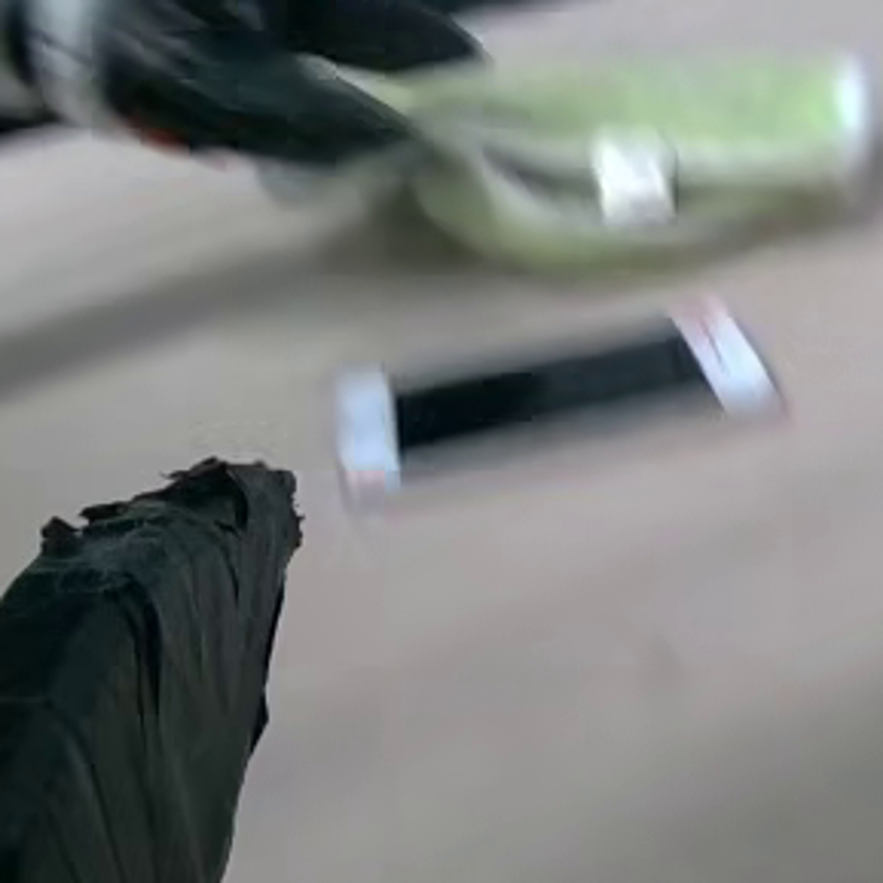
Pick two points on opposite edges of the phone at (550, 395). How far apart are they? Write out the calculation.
True span ≈ 12.0 cm
Endpoints: (339, 441), (755, 352)
Span in pixels = √((755 − 339)² + (441 − 352)²) = 425 px
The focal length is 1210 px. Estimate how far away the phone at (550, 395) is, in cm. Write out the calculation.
Distance from the camera = focal length × true span ÷ span in pixels = 1210 × 12.0 ÷ 425 = 34.2 cm
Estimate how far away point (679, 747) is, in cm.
22.3
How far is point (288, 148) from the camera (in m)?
0.364
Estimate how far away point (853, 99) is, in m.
0.441
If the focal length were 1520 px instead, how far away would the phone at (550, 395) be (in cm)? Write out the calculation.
Distance from the camera = focal length × true span ÷ span in pixels = 1520 × 12.0 ÷ 425 = 42.9 cm
